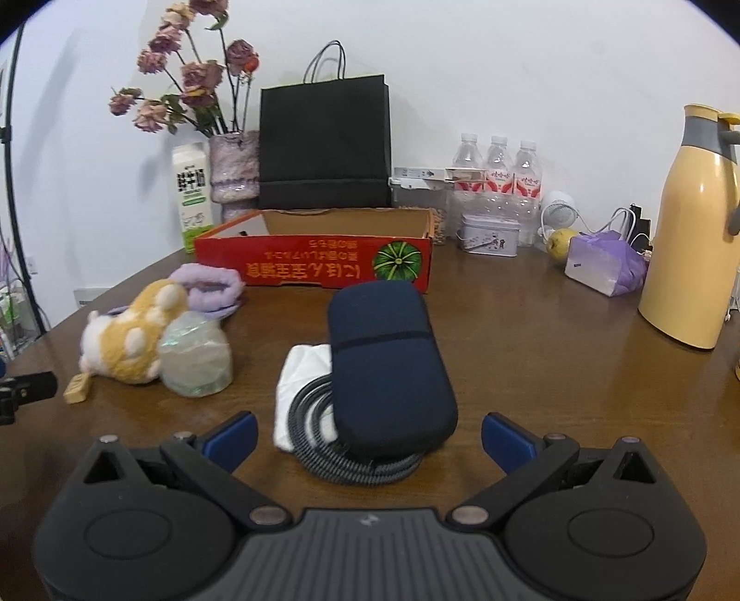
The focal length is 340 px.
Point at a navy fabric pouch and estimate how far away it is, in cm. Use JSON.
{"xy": [394, 403], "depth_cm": 18.9}
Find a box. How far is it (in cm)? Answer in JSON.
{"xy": [332, 247], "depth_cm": 40.4}
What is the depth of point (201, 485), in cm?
6.3
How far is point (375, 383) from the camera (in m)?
0.20
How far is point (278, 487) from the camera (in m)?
0.18
